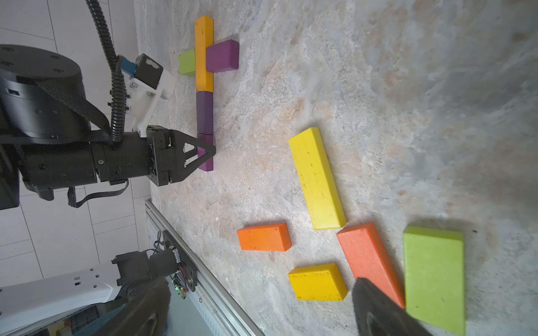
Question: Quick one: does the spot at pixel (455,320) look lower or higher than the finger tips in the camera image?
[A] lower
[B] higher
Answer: [A]

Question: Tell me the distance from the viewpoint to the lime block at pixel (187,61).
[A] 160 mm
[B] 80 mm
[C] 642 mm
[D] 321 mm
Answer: [D]

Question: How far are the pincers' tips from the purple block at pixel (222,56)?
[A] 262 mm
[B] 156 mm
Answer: [A]

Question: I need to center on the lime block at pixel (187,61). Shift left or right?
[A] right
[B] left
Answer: [B]

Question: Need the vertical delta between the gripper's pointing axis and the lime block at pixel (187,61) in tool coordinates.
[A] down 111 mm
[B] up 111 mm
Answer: [B]

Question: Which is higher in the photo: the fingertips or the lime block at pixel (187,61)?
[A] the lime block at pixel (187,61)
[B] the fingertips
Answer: [A]

